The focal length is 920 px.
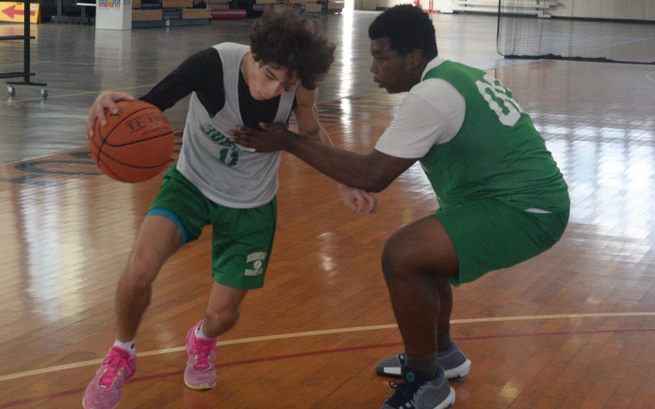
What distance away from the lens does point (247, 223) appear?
3371 millimetres

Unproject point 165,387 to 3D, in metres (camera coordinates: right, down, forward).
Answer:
(-0.61, 0.68, 3.43)

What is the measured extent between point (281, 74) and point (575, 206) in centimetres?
440

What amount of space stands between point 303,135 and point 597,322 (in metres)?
1.94

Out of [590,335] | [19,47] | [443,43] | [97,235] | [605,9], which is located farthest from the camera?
[605,9]

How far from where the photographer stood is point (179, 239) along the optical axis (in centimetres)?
320

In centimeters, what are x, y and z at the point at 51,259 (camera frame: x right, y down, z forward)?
(-153, 31, 509)

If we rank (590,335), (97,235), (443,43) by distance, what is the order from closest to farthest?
(590,335)
(97,235)
(443,43)

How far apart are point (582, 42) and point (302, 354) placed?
22581mm

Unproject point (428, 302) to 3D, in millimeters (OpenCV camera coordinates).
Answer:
(350, 340, 3172)

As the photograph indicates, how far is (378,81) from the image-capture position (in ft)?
10.9

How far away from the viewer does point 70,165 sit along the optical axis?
306 inches

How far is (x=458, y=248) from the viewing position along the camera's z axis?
3.12 metres

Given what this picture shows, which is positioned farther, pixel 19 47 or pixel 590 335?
pixel 19 47

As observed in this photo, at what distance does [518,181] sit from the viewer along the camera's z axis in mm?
3146

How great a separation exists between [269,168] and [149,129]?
0.49m

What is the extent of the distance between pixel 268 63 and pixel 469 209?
0.85m

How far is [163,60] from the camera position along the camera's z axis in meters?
16.1

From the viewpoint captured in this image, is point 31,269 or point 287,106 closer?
point 287,106

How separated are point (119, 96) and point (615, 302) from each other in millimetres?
2848

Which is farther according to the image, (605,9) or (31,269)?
(605,9)

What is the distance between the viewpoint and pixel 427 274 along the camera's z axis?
3.17m

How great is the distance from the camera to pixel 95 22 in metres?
23.7
